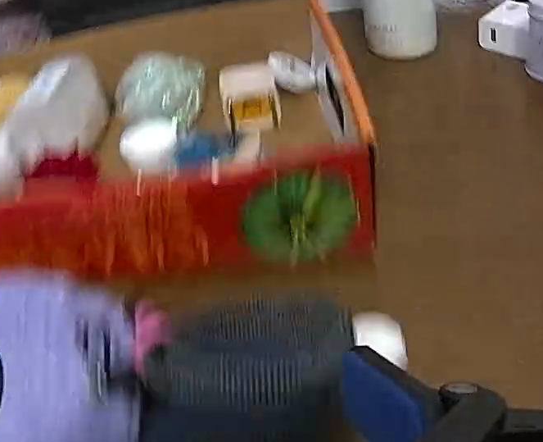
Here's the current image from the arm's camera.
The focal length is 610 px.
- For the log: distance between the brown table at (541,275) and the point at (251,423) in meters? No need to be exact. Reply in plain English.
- Straight line: 0.17 m.
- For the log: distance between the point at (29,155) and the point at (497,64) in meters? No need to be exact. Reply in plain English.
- Straight line: 0.37 m.
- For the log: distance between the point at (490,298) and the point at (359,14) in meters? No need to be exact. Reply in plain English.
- Straight line: 0.38 m.
